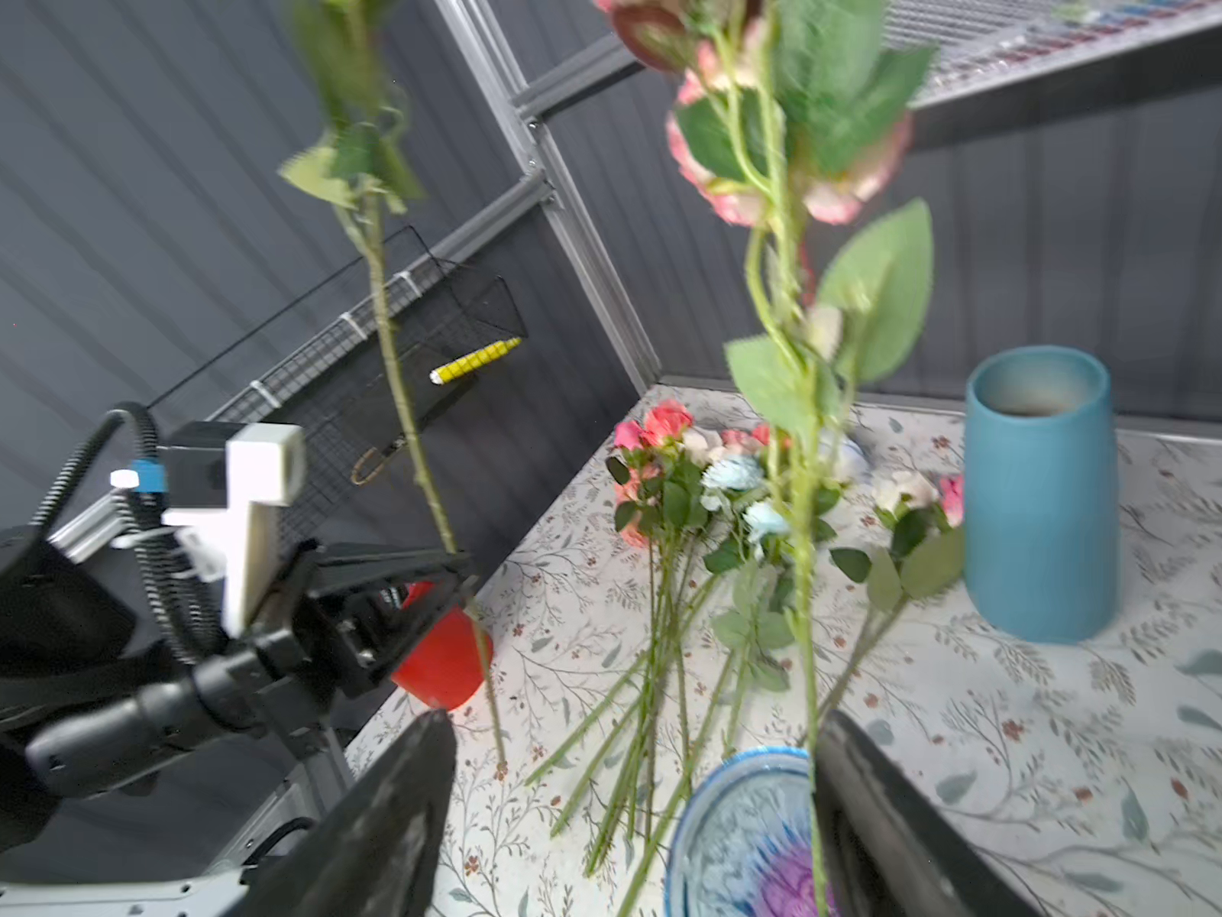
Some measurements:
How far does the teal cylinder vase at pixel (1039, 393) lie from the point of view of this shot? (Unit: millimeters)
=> 335 mm
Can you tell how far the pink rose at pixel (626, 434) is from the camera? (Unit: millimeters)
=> 704 mm
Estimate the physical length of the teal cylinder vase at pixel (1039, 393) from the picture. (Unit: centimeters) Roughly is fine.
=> 22 cm
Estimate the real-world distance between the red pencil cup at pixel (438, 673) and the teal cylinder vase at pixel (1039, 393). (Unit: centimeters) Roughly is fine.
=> 63 cm
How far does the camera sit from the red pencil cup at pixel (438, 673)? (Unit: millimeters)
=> 607 mm
